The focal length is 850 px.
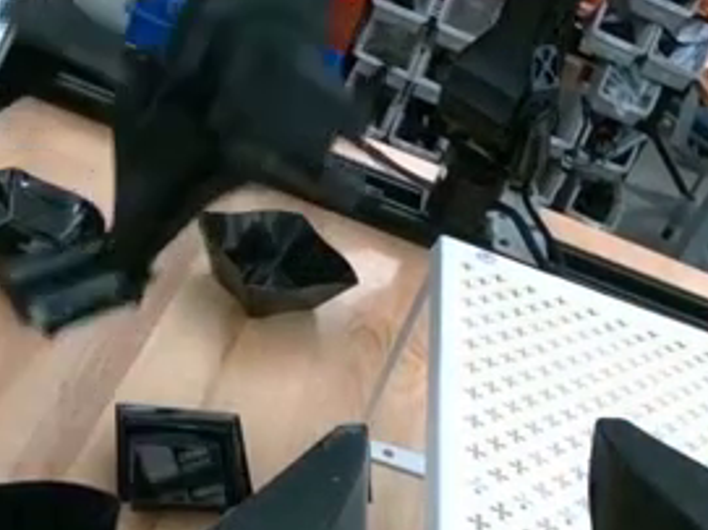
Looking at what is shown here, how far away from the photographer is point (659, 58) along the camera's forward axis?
2.07 meters

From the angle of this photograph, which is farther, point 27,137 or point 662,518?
point 27,137

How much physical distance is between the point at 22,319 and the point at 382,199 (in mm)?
324

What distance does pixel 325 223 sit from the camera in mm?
675

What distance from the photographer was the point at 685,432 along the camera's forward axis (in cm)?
33.1

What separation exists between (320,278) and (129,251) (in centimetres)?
18.7

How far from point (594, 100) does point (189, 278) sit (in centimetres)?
182.2

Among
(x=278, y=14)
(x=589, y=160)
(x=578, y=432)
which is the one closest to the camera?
(x=578, y=432)

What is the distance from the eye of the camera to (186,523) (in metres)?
0.38

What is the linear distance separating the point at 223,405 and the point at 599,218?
2.02 m

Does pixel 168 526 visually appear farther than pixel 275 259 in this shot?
No

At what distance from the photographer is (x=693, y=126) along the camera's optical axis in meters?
2.95

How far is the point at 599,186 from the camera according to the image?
90.77 inches

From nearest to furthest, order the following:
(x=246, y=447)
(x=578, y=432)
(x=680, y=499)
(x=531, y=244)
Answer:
(x=680, y=499)
(x=578, y=432)
(x=246, y=447)
(x=531, y=244)

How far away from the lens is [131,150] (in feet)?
1.23

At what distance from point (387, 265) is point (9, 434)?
32.7 cm

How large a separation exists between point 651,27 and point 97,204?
180.1cm

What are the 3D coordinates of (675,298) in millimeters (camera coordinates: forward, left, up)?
(743, -287, -31)

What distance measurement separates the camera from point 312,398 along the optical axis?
0.49 metres

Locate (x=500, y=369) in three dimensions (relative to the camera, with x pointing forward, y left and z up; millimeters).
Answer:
(325, -57, -41)

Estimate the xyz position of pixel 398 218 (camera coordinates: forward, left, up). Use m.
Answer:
(0.695, -0.037, 0.037)

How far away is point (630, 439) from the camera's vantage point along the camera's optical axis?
96 millimetres

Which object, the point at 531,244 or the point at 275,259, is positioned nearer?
the point at 275,259
